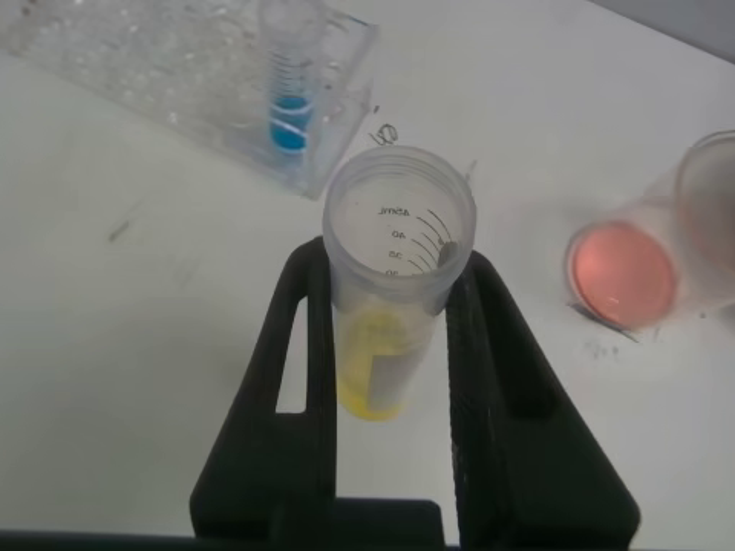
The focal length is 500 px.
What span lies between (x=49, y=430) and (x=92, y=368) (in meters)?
0.039

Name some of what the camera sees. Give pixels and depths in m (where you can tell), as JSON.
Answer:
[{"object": "beaker", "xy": [720, 218]}, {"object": "clear rack", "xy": [150, 61]}, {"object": "blue-tipped tube", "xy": [293, 104], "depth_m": 0.263}]

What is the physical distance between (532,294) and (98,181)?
0.285 m

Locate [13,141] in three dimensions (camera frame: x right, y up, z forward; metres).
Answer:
(-0.231, 0.087, 0.312)

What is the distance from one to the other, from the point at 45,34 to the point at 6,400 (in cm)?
24.9

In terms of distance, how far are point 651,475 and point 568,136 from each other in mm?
226

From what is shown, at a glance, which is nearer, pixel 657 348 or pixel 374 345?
pixel 374 345

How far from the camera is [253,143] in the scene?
0.327 meters

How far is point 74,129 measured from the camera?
31.8cm

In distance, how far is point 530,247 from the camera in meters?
0.330

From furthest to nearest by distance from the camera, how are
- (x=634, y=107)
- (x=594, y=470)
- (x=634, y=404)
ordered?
(x=634, y=107) → (x=634, y=404) → (x=594, y=470)

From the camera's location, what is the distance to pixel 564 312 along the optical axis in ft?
1.044

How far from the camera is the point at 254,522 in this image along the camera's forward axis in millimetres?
64

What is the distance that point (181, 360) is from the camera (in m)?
0.283

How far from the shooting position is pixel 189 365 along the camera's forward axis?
28.3 centimetres

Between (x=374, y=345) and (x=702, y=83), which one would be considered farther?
(x=702, y=83)

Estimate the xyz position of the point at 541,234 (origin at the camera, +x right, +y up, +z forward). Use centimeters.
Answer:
(11.4, 2.7, 33.3)

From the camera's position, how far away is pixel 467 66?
1.209 feet
